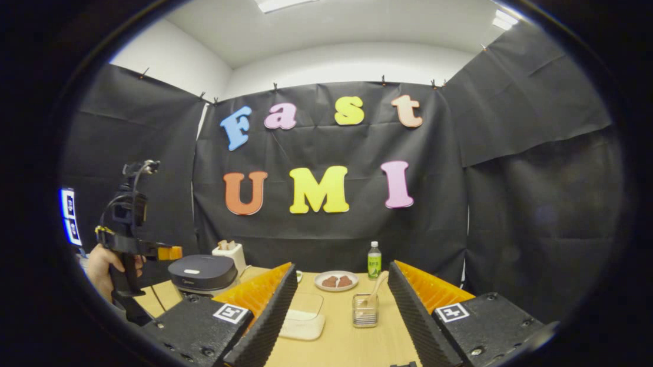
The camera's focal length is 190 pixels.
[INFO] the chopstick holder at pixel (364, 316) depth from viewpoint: 382 mm
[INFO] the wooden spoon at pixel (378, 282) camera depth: 464 mm
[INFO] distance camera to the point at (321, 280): 739 mm
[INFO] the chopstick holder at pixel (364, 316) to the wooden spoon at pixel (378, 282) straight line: 128 mm
